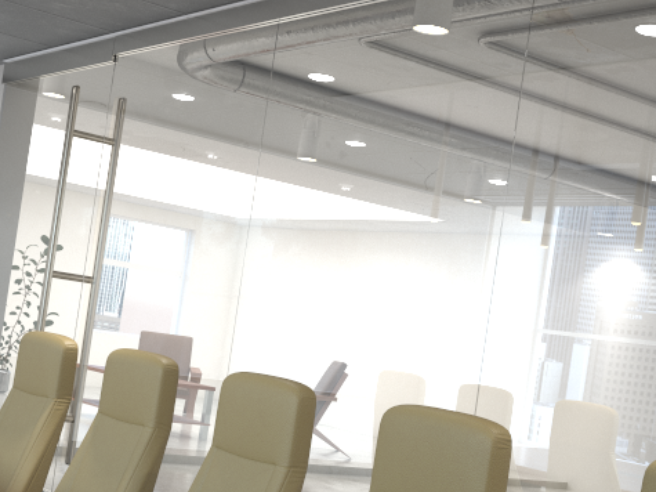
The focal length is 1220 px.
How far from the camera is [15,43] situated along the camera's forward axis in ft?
31.5

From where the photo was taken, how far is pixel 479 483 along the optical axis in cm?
300

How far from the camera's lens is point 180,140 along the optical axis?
790 centimetres

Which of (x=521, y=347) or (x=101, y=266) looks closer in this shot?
(x=521, y=347)

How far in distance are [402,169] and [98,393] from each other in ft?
10.4

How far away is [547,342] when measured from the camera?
5231 millimetres

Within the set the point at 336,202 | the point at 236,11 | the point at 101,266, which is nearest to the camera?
the point at 336,202

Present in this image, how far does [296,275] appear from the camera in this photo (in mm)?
6691

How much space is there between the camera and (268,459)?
3.67m

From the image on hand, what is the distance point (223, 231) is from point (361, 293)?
1.40m

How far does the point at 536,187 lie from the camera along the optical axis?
17.8 ft

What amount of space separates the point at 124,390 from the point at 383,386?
1.90 m

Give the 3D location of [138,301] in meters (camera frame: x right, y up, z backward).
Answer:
(-1.25, -0.37, -8.00)

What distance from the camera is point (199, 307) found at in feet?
24.3

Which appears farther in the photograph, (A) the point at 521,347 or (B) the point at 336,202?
(B) the point at 336,202

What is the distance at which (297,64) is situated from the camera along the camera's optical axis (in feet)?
23.0

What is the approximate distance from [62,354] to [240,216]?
2468 mm

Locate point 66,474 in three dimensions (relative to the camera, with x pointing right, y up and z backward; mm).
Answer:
(-973, -852, -4485)

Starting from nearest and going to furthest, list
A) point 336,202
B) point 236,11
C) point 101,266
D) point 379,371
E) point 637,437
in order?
point 637,437 → point 379,371 → point 336,202 → point 236,11 → point 101,266

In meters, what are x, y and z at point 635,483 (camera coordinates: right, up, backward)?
(1.19, -0.92, -4.77)

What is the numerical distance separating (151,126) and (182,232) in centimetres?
94

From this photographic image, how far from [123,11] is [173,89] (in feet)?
2.04
